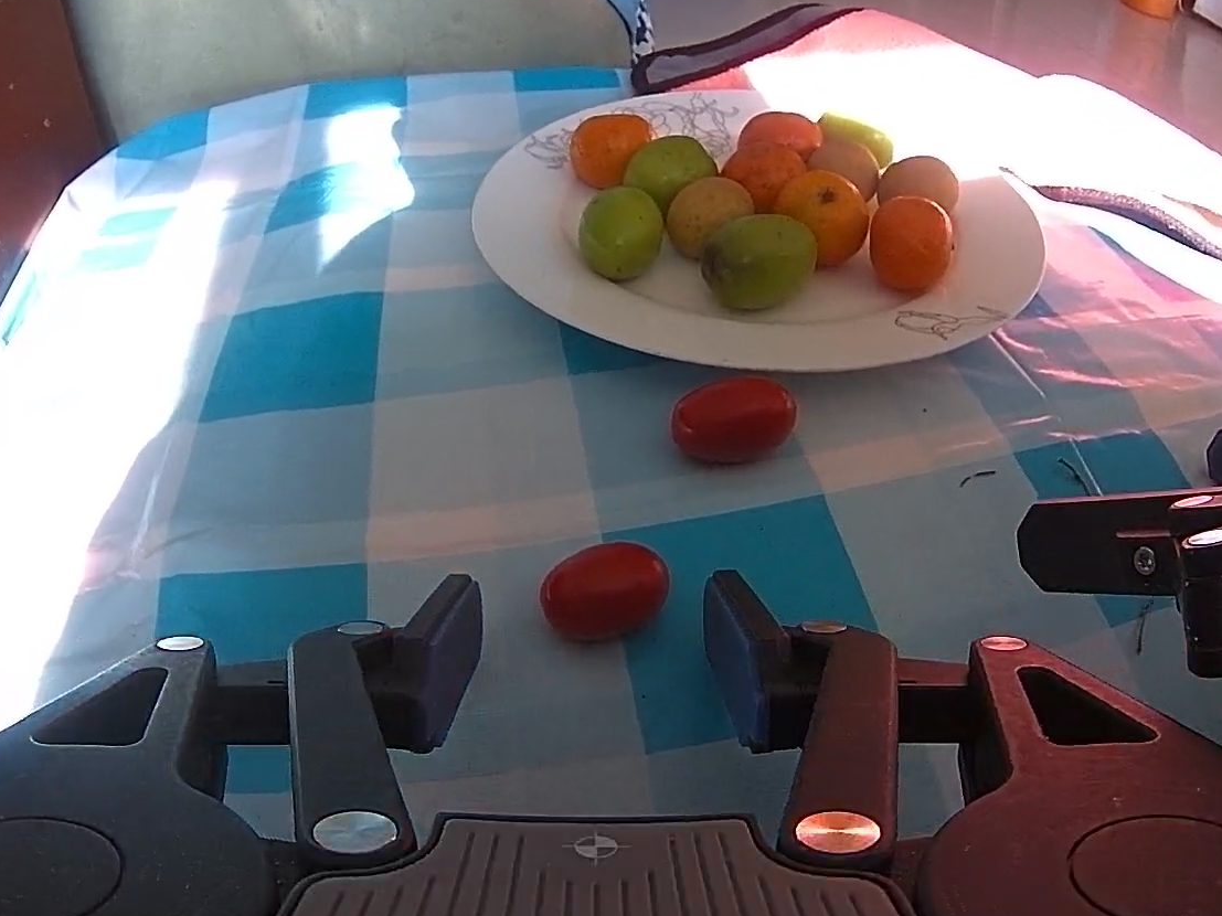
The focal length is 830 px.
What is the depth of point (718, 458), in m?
0.20
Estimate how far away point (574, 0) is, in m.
0.41
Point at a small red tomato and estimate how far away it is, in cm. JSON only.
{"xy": [606, 589], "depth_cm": 16.8}
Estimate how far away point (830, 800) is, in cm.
6.6
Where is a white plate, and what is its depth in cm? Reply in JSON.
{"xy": [846, 321], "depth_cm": 23.8}
